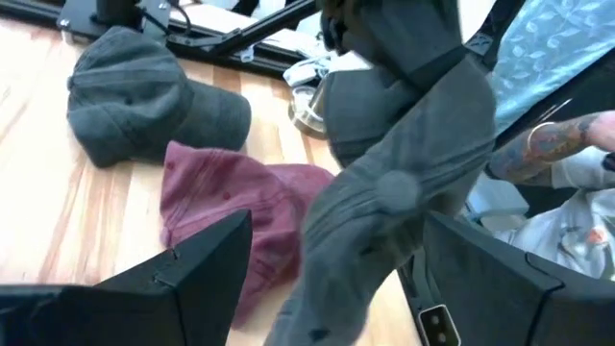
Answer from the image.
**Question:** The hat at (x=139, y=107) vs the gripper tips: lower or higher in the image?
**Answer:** higher

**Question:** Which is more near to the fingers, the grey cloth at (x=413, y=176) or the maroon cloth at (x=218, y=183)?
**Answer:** grey cloth

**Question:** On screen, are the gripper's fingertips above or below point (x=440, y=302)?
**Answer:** above

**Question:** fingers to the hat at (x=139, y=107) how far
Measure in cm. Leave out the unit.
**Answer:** 32.4

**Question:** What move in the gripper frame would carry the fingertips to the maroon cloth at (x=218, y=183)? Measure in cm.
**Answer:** 10.6 to the left; 6.3 down; 20.5 forward

